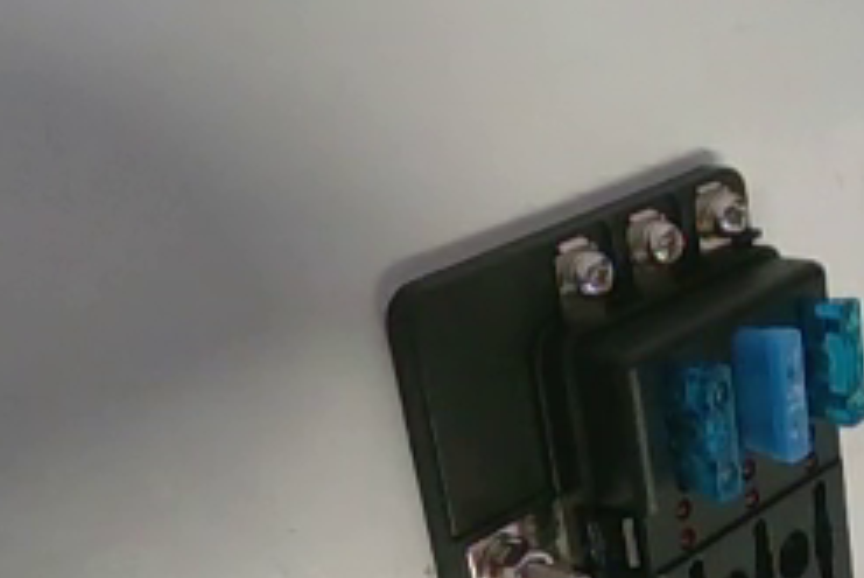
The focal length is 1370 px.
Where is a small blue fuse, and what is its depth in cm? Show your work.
Pixel: (837, 324)
Edge pixels: (829, 303), (841, 425)
Apparent size = sqrt((841 - 829)**2 + (425 - 303)**2) = 123 px
Physical size ~ 1.8 cm
Distance from the camera = focal length * physical size / apparent size = 1370 * 1.8 / 123 = 20.0 cm
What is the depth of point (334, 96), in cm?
17.0
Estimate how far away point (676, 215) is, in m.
0.204
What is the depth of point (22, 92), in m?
0.146
